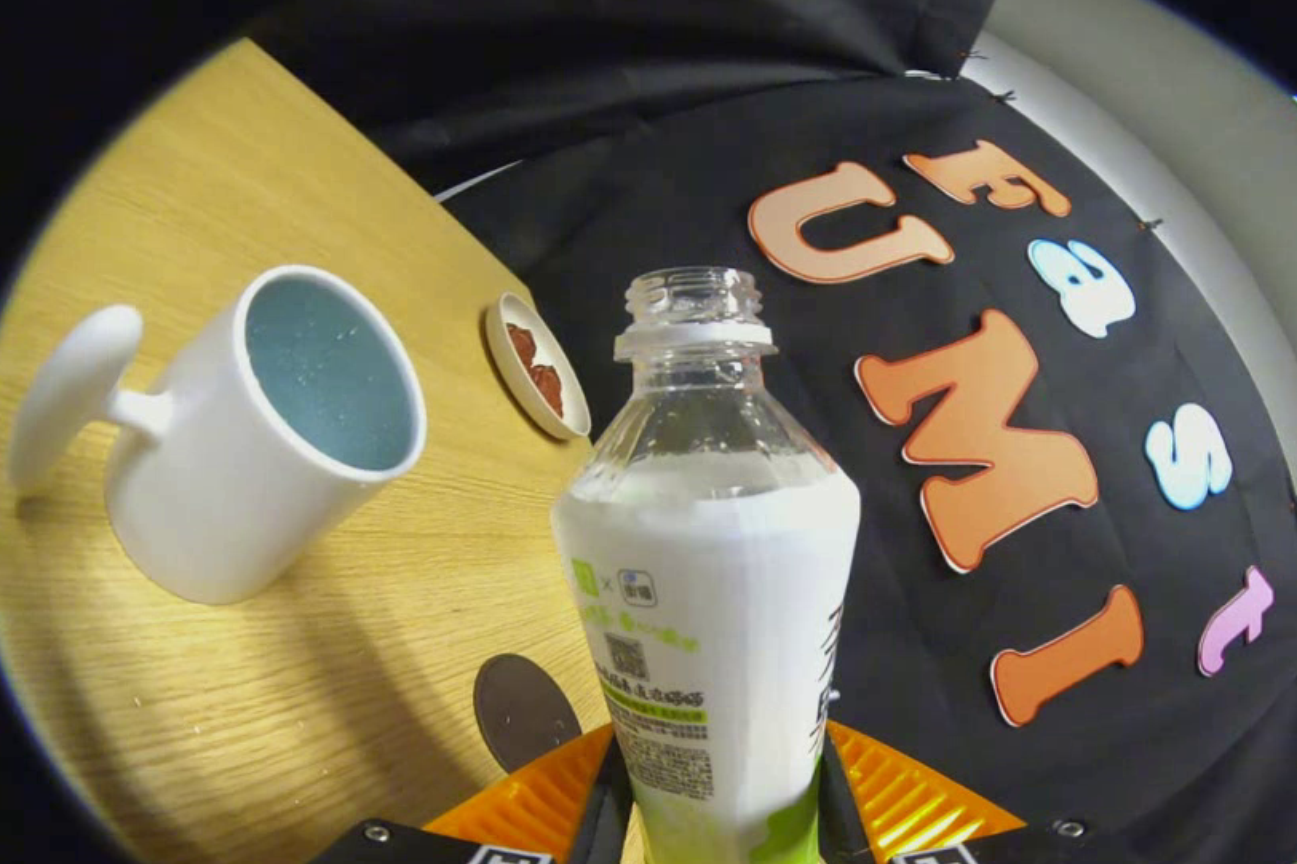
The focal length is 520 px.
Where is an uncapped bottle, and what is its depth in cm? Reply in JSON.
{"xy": [709, 602], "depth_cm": 8.1}
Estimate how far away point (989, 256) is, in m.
0.707
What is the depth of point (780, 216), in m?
0.735
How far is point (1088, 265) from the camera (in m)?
0.715
